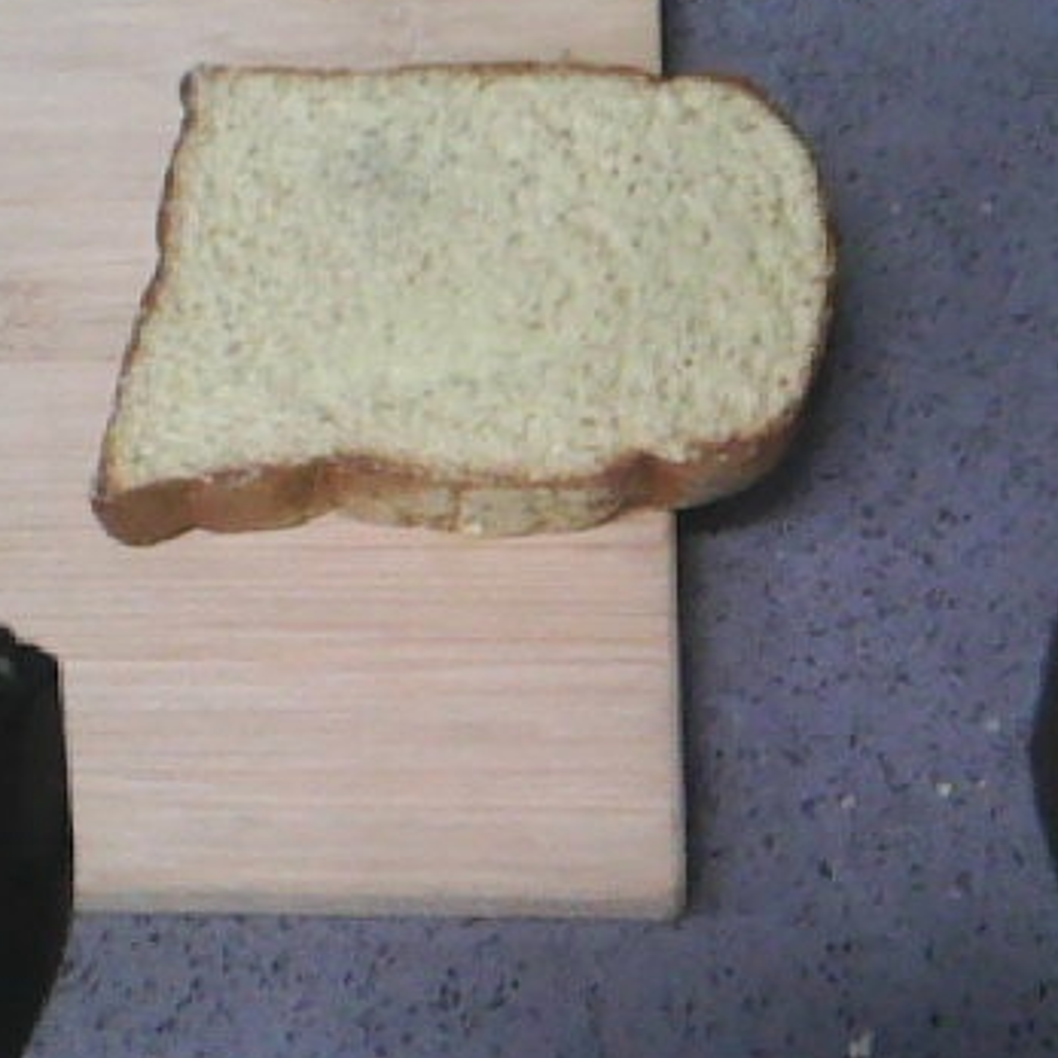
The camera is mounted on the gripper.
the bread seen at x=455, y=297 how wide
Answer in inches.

5.5 in

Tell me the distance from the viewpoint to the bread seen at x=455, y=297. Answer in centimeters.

30.4 cm

